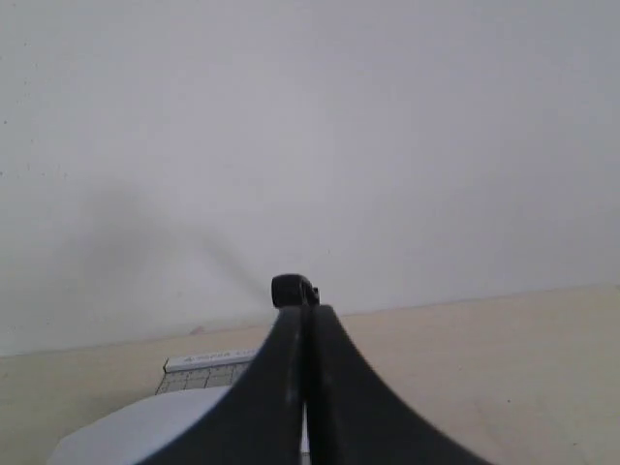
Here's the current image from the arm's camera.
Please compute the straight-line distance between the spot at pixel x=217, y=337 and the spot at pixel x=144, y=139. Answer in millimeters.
294 millimetres
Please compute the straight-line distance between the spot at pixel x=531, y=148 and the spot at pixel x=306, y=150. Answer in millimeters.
285 millimetres
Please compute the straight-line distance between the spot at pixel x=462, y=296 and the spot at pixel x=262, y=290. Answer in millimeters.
283 millimetres
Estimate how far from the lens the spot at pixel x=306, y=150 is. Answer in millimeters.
622 millimetres
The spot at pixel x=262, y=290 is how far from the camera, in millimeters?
684 millimetres
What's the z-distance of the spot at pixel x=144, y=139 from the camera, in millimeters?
628 millimetres
